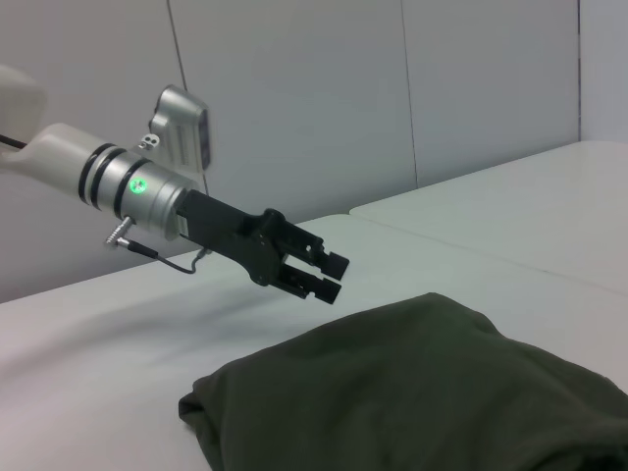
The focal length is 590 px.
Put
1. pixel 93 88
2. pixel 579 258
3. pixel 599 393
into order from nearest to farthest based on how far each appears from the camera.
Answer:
pixel 599 393
pixel 579 258
pixel 93 88

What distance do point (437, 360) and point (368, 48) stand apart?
2.269 ft

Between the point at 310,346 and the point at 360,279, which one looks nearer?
the point at 310,346

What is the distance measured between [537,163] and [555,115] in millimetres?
156

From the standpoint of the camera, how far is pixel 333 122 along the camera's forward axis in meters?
1.027

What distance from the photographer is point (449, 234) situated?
81.1 cm

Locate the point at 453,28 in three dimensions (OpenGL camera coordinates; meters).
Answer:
(0.243, 0.378, -1.086)

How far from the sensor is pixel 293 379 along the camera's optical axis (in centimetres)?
47.5

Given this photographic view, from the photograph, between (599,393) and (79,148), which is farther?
(79,148)

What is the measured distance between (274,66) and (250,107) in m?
0.076

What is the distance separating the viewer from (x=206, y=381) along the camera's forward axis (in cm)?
48.9

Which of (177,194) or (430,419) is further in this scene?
(177,194)

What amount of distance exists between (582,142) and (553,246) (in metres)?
0.644

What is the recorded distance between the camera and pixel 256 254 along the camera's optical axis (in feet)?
1.756

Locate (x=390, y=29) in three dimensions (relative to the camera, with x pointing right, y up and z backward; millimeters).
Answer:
(121, 359, -1033)

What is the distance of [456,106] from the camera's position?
3.701 feet

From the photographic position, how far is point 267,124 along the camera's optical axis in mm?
977

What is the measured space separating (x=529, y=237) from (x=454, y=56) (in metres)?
0.486

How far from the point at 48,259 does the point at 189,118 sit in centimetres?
39.9

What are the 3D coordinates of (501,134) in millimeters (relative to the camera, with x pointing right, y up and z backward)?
(362, 204, -1188)

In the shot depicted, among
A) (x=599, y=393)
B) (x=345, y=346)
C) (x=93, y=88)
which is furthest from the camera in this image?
(x=93, y=88)

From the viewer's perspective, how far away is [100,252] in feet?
2.937

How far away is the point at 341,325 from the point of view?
0.559 meters
